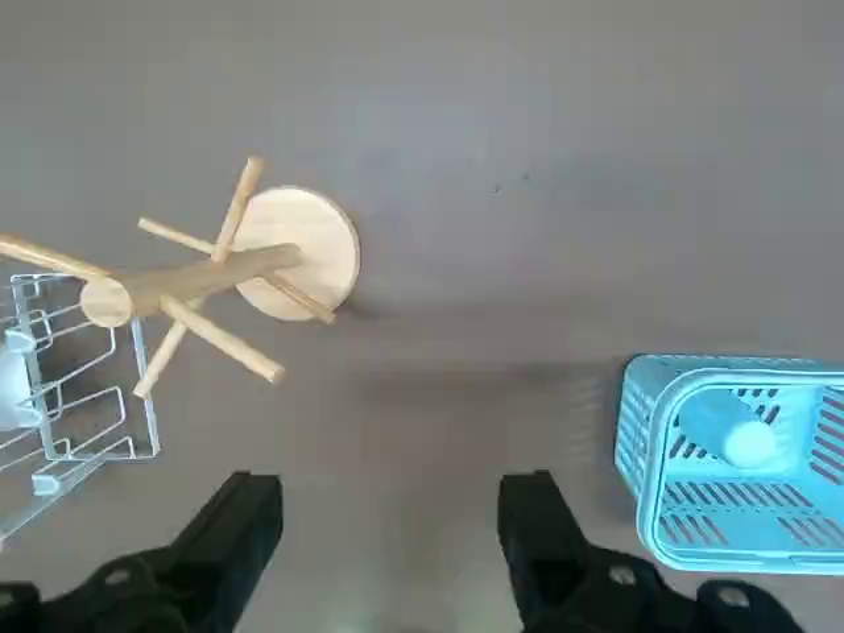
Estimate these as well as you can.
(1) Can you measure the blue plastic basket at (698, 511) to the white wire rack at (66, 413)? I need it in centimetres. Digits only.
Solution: 75.0
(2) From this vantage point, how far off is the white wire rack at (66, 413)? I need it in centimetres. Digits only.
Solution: 61.7
